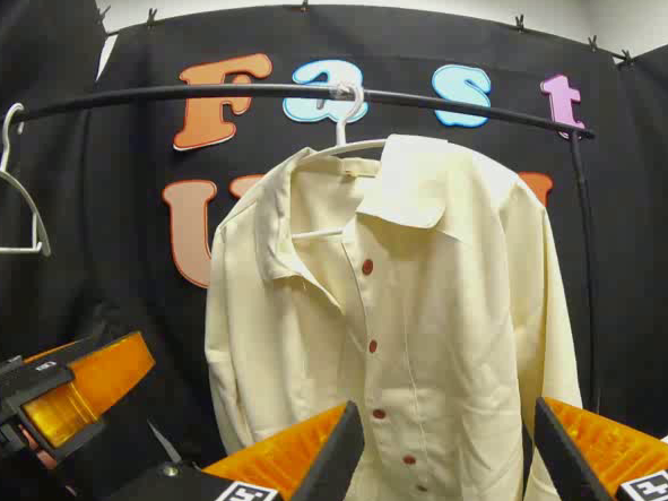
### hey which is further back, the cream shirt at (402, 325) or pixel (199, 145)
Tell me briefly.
Pixel (199, 145) is further.

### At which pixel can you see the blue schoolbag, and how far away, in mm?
I don't see any blue schoolbag in this image.

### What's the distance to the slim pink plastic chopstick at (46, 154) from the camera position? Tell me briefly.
I can't find the slim pink plastic chopstick in this picture.

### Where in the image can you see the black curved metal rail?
(277, 89)

